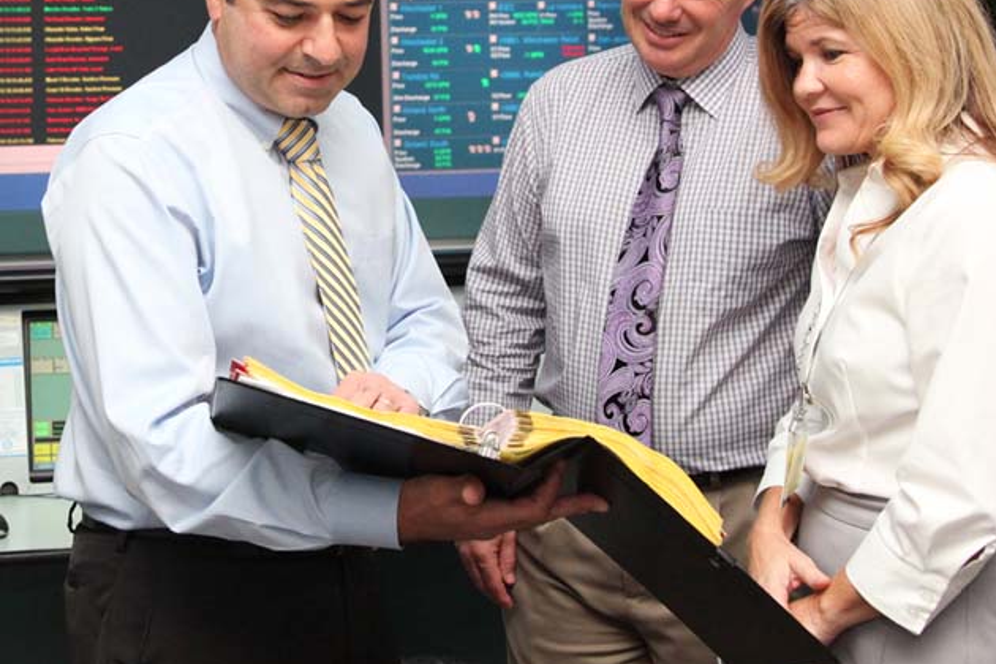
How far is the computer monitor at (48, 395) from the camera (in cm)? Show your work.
Endpoints: (40, 308), (50, 482)
Physical size ≈ 34.0 cm
Apparent size = sqrt((50 - 40)^2 + (482 - 308)^2) = 174 px
Focal length ≈ 1470 px
Distance from the camera = focal length * physical size / apparent size = 1470 * 34.0 / 174 = 287.2 cm
